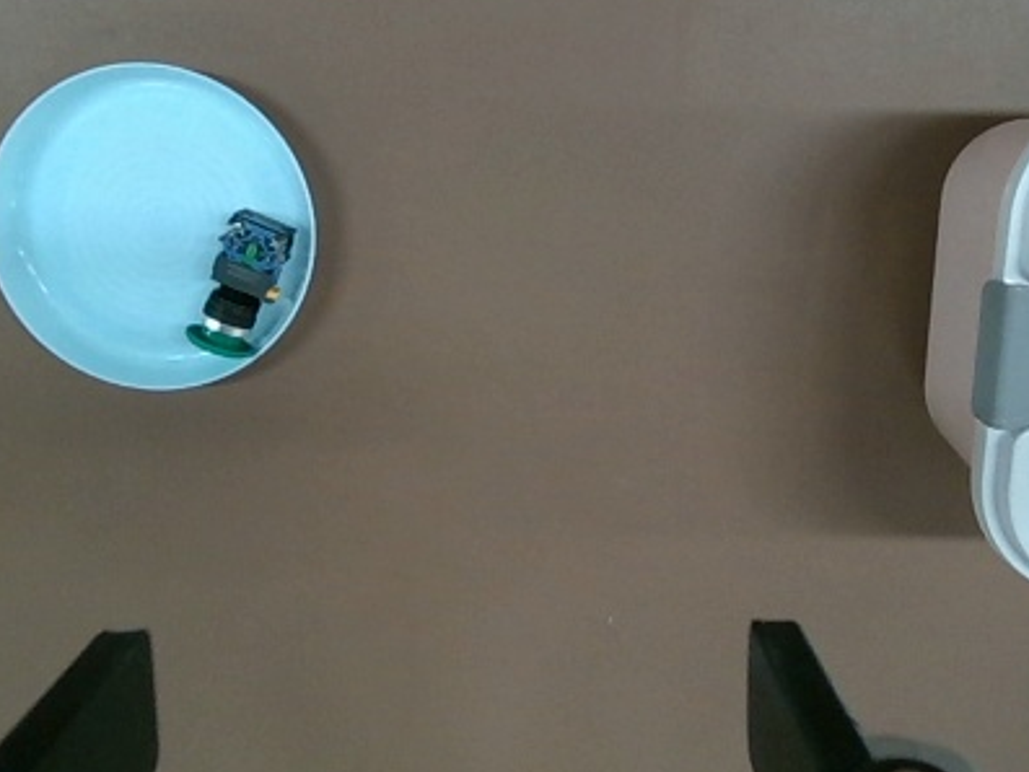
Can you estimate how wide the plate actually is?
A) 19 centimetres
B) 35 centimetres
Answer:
A
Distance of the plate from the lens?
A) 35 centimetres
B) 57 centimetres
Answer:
B
